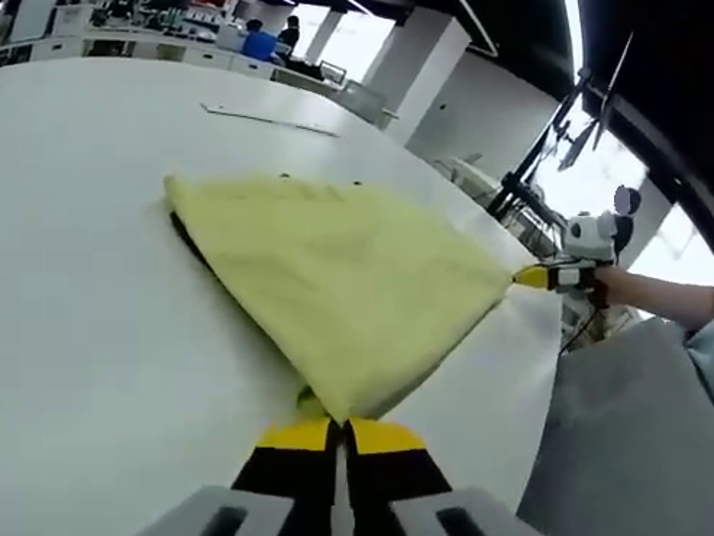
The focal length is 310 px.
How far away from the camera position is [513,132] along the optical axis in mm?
4167

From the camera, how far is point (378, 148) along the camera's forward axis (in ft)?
2.364

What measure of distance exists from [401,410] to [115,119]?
0.417 m

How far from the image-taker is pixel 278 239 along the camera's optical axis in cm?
20.1

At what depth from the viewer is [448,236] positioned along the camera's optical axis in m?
0.399

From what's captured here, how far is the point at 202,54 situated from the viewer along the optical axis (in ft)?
5.307

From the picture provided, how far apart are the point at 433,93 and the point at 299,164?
4862 mm

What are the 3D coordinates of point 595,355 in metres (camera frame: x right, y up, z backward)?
(0.306, -0.102, -0.287)

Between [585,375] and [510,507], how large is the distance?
0.225 m

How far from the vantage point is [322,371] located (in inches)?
5.41

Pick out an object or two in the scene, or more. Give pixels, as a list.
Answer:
- white table [19, 268]

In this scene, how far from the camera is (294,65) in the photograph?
237.6cm

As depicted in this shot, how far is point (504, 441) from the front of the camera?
173 mm

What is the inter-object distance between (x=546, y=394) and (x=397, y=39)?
201.54 inches

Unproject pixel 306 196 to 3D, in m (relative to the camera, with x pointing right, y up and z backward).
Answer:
(-0.048, 0.069, -0.284)

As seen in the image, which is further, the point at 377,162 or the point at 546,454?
the point at 377,162

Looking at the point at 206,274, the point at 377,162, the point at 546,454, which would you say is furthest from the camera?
the point at 377,162

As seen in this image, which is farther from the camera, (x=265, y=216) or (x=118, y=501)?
(x=265, y=216)
